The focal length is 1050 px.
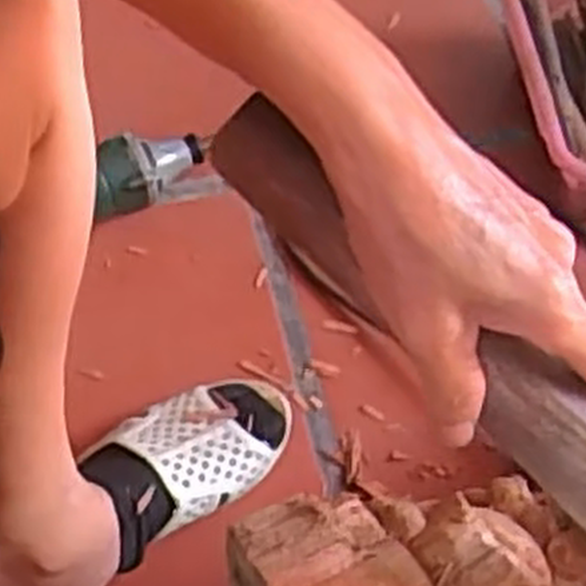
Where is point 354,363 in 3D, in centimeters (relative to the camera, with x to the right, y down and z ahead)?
(4.5, 5.2, 76.8)

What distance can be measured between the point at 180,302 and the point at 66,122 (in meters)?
0.395

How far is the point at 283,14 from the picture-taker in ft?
1.084

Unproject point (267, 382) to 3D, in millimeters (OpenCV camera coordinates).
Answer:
(-18, 64, 751)

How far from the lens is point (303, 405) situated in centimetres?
75.0

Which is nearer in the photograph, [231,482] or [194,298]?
[231,482]

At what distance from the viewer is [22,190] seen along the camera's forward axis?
0.405 m

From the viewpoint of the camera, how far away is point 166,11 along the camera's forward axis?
0.346 m

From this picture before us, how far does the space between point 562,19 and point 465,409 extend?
61.5 centimetres

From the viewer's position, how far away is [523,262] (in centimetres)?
34.9

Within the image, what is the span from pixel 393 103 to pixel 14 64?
13.2 centimetres

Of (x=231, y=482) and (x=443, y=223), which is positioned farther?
(x=231, y=482)

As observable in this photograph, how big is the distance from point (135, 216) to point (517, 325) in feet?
1.723

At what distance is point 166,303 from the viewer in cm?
79.5

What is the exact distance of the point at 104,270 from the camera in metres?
0.811

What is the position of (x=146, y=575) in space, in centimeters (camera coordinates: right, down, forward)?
(-9.4, 18.0, 66.0)

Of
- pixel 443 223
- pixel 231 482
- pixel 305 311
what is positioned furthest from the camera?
pixel 305 311

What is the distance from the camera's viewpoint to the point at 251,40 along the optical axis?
0.334 m

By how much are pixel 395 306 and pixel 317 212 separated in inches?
2.04

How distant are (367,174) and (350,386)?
1.433 feet

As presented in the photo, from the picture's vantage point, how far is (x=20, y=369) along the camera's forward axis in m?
0.483

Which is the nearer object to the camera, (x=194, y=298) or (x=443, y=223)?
(x=443, y=223)

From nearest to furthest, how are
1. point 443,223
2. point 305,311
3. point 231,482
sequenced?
point 443,223 → point 231,482 → point 305,311
